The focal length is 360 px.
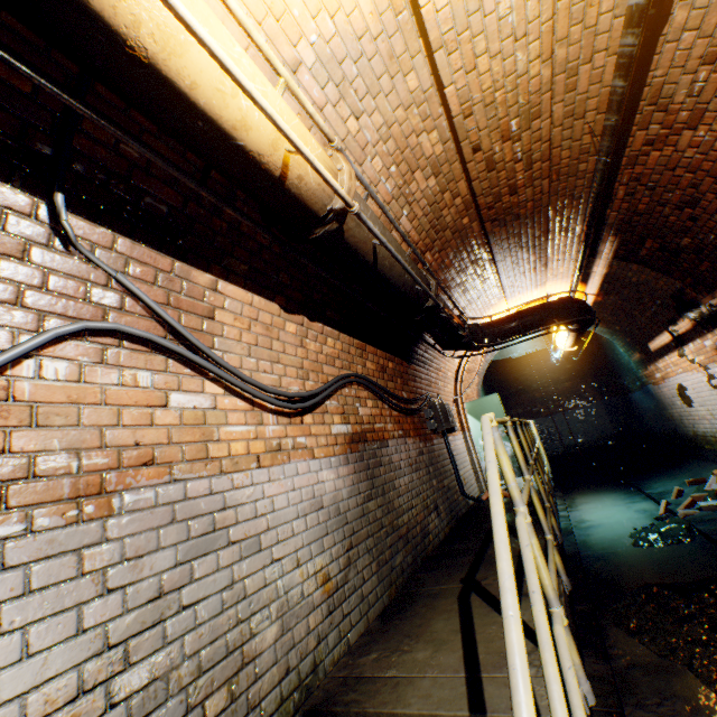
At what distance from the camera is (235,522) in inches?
78.5

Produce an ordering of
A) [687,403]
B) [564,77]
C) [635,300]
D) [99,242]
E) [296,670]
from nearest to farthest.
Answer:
1. [99,242]
2. [296,670]
3. [564,77]
4. [635,300]
5. [687,403]

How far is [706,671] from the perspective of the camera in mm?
2766

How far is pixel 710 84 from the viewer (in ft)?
9.53

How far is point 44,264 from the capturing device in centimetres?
148

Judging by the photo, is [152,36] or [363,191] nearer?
[152,36]

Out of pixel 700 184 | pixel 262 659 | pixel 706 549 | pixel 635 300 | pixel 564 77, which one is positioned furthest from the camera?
pixel 635 300

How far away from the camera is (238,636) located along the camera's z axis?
1787 mm

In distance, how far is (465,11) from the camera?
2.35 meters

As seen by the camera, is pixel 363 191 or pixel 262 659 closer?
pixel 262 659

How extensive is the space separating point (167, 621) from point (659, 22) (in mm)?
4780

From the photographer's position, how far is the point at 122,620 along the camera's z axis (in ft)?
4.57

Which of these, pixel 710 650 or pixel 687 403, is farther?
pixel 687 403

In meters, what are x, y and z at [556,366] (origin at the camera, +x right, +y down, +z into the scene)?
(8.26, 0.35, 14.98)

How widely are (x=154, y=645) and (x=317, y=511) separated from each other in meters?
1.32

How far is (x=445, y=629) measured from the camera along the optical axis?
2406 mm

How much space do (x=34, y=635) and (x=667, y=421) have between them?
1276 centimetres

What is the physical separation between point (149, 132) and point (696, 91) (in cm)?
421

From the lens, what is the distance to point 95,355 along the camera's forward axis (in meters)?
1.59

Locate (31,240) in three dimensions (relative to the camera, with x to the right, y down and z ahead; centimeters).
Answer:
(-132, -48, 145)

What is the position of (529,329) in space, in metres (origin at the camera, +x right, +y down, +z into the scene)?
(2.89, -0.48, 6.07)

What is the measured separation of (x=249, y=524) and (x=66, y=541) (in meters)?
0.92

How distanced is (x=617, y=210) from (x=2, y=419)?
635 centimetres
